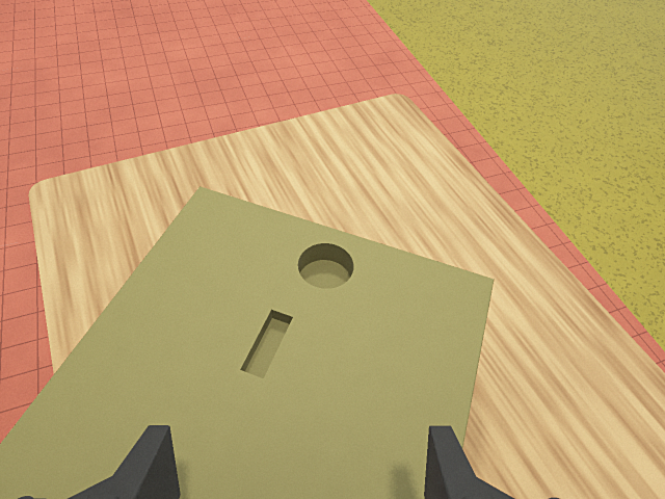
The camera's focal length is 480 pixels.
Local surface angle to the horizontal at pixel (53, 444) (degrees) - 0°
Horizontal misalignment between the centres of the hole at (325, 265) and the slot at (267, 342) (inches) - 1.7 in
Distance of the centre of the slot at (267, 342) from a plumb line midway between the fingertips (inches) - 2.1 in
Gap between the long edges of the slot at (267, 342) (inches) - 0.4 in
